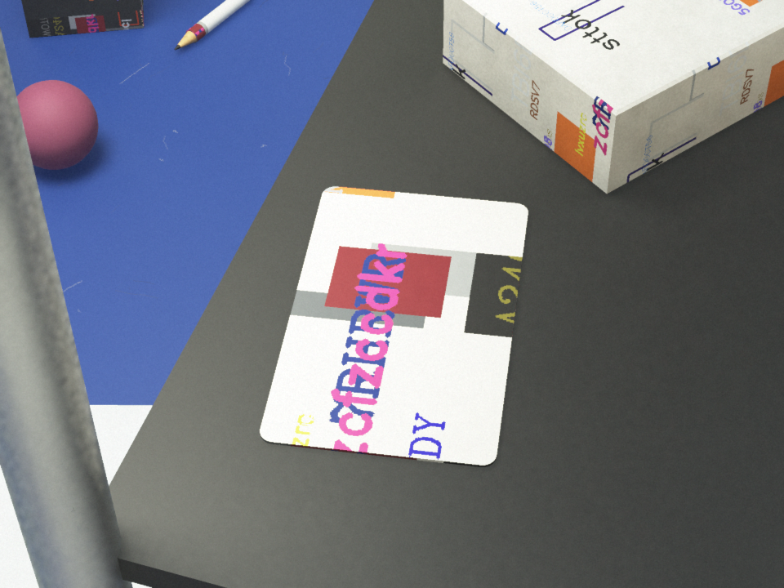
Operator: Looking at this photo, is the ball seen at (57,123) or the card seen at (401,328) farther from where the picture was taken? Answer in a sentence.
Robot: The ball is further away.
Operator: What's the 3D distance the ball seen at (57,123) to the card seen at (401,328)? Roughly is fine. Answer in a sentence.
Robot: I'd say 35 centimetres.
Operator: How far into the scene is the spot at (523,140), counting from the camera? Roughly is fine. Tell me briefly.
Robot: Maybe 43 centimetres.
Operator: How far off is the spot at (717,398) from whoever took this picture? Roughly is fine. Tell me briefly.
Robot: 36 centimetres or so.
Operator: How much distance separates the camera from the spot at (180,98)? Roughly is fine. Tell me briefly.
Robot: Estimated at 74 centimetres.
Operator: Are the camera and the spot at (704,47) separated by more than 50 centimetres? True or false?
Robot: False.
